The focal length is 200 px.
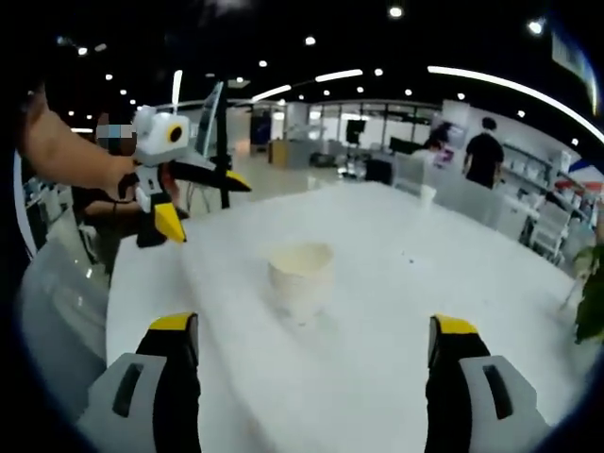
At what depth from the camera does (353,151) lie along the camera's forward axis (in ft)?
17.292

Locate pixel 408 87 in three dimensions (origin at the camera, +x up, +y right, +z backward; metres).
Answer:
(3.664, 2.489, -3.730)

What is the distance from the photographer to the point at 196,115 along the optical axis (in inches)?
182.79

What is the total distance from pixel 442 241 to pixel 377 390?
494 millimetres

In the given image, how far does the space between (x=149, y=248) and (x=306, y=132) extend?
18.717 ft

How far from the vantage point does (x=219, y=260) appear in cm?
37.5

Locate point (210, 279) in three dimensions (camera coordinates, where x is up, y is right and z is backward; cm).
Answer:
(-9.0, -18.0, -32.1)

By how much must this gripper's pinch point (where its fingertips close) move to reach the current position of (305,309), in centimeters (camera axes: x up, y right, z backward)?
(-4.3, -1.9, -10.7)

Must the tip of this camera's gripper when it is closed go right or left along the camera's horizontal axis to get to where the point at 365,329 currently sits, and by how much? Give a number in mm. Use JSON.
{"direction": "right", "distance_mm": 67}

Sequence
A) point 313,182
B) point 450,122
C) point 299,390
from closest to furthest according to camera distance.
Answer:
point 299,390, point 450,122, point 313,182

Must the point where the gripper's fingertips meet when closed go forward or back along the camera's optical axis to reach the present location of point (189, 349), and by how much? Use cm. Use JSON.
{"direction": "back", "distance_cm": 6.2}

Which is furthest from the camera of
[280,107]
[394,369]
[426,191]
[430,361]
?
[280,107]

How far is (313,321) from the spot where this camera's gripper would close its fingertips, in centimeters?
15.9

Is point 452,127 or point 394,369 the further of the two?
point 452,127

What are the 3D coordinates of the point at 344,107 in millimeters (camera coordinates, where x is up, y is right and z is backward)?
(3752, 1030, -5243)

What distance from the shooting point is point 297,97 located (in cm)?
522.6

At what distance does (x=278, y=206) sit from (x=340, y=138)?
5.620 m

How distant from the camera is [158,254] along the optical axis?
1.182 ft

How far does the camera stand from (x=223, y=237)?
454mm

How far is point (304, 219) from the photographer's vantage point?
0.578 meters

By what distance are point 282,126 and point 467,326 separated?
20.537 ft

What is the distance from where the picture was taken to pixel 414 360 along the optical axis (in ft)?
0.658

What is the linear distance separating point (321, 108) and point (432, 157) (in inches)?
184.01

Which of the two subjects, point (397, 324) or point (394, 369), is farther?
point (397, 324)

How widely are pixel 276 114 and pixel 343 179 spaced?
3.026 meters

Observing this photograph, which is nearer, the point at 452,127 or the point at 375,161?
the point at 452,127

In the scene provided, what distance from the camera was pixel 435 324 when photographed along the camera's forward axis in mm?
88
